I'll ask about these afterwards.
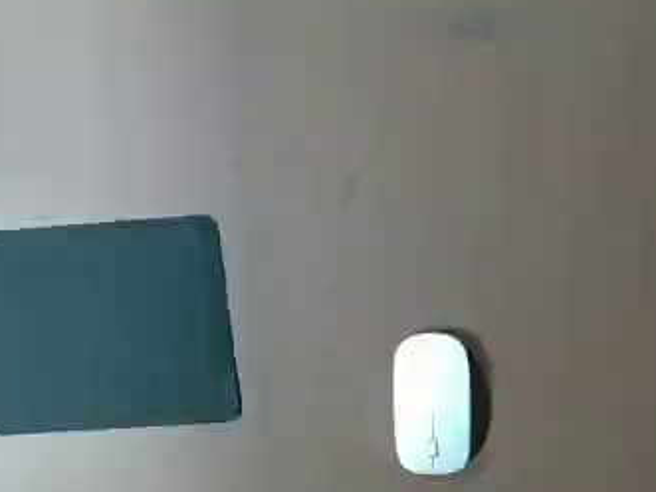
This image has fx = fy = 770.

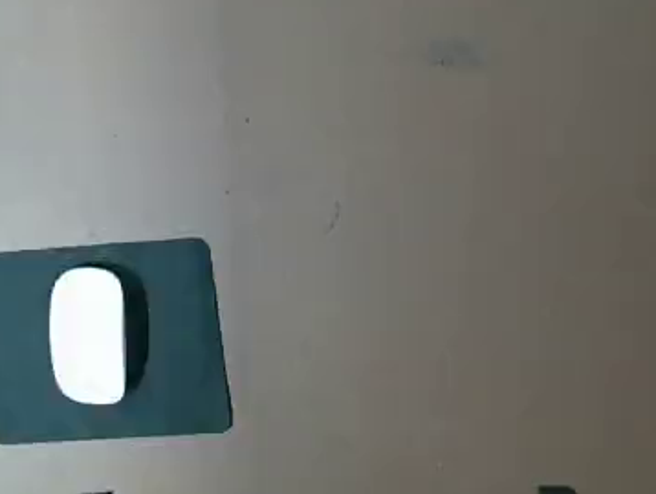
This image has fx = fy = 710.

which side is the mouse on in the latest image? Left.
